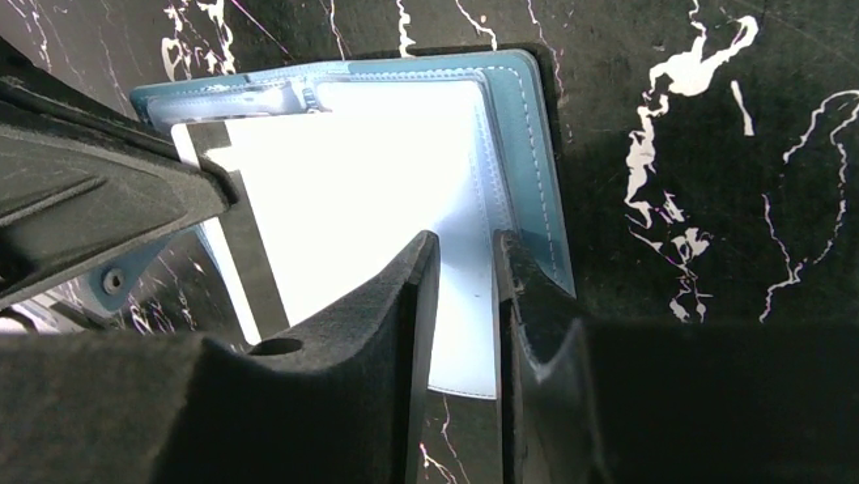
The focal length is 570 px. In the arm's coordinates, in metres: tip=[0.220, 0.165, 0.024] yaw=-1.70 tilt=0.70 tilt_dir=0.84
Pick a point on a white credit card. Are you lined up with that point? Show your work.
White credit card: pixel (358, 175)
Going straight down, the gripper lands at: (473, 234)
Error right in the image ≈ -0.037 m
Error up in the image ≈ 0.009 m
Image right, in the arm's axes = (cos(yaw), sin(yaw)) = (cos(-1.70), sin(-1.70)) = (-0.129, -0.992)
Image up, in the arm's axes = (-sin(yaw), cos(yaw)) = (0.992, -0.129)
Move = error right × image right + error up × image up = -0.037 × (-0.129, -0.992) + 0.009 × (0.992, -0.129) = (0.014, 0.036) m
Target = tip + move = (0.220, 0.165) + (0.014, 0.036) = (0.234, 0.201) m
Length of the move = √(0.014² + 0.036²) = 0.039 m
Lined up (within 0.02 m)? 0.039 ≥ 0.02, so no
